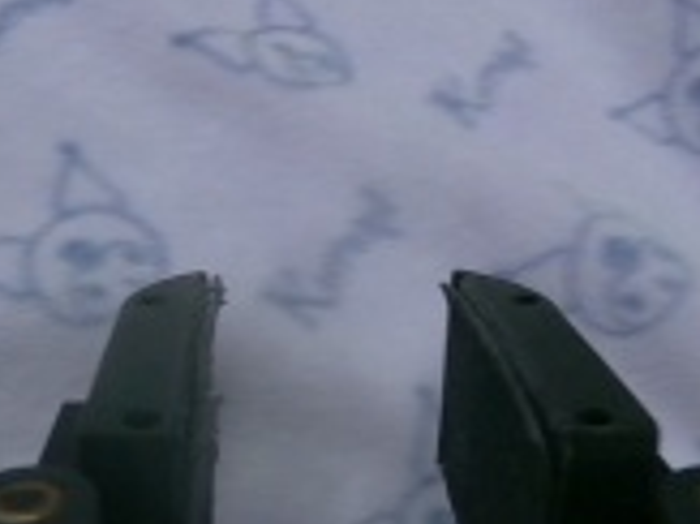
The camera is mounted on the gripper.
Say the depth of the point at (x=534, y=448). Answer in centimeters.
It's 7.8 cm away.

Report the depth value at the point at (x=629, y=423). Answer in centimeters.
The point at (x=629, y=423) sits about 7.7 cm away.

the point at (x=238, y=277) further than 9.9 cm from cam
yes

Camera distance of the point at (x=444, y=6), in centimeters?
Roughly 18.7 cm.

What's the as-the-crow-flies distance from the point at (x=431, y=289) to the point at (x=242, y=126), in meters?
About 0.042 m apart.

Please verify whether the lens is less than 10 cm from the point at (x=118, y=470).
yes

